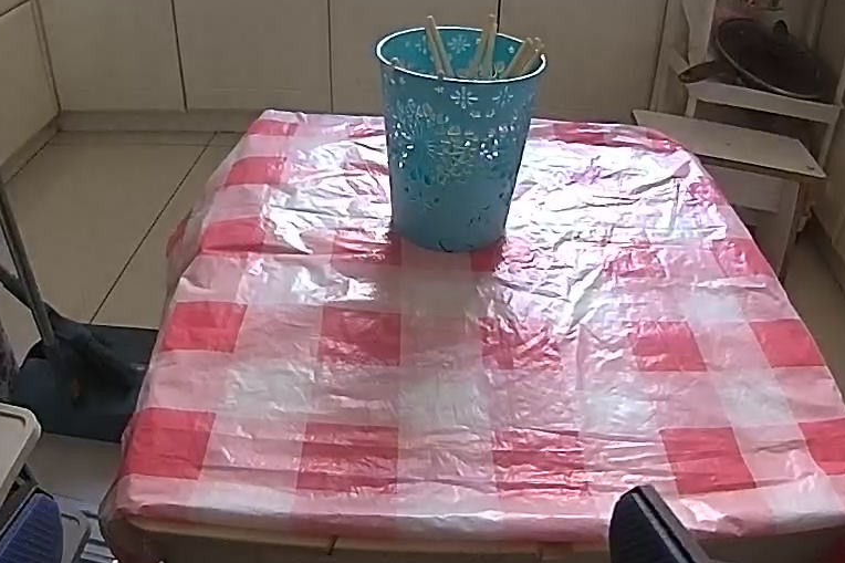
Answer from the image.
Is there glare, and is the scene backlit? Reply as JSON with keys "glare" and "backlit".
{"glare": true, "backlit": true}
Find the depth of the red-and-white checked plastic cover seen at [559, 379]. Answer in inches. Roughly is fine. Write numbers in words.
Eighteen inches
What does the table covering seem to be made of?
Thin, shiny plastic
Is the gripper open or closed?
Wide open
